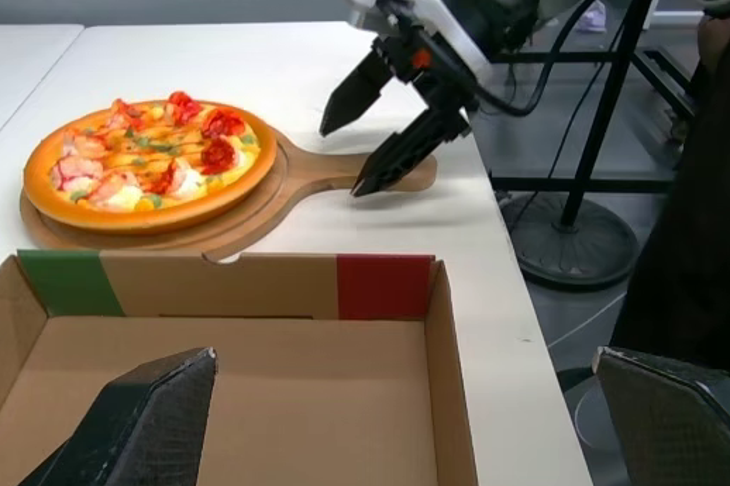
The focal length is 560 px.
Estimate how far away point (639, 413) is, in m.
0.088
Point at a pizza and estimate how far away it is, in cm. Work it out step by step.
Position in the image: (145, 158)
Endpoints: (25, 175), (274, 144)
Apparent size = √((274 - 25)² + (175 - 144)²) = 251 px
Actual size ≈ 15.9 cm
Distance = focal length · actual size / apparent size = 560 · 15.9 / 251 = 35.5 cm
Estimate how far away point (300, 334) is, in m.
0.298
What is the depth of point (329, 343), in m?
0.295
